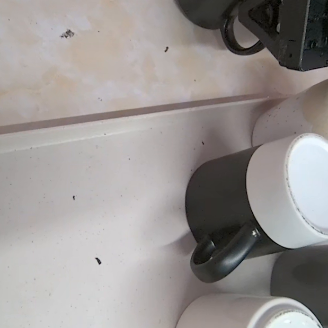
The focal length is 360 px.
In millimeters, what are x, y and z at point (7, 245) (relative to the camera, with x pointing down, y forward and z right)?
(51, 232, -105)

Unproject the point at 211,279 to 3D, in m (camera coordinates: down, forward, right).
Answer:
(0.075, 0.251, 0.033)

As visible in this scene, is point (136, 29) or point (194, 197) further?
point (136, 29)

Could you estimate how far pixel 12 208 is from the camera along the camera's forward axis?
0.784 feet

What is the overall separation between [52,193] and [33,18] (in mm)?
138

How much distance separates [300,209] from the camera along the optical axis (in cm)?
23.1

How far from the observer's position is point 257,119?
14.94 inches

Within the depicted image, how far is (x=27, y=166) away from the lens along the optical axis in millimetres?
252

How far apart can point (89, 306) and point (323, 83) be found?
258 mm

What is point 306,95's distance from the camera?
325 mm

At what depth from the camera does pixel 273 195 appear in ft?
0.77

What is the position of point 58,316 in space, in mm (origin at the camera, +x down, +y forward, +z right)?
(96, 237, -72)

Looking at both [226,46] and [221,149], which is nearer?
[221,149]

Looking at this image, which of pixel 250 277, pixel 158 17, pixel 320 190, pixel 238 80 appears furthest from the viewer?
pixel 238 80

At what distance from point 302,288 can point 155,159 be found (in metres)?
0.16

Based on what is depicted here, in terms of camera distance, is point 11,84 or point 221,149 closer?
point 11,84

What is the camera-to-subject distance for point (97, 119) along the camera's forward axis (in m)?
0.29

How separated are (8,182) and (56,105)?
0.07 m

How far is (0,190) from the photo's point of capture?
0.24 m

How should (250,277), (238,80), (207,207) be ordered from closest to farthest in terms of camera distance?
1. (207,207)
2. (250,277)
3. (238,80)

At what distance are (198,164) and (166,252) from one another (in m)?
0.08

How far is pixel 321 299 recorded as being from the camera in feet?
0.96

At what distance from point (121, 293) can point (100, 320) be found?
2.3 cm
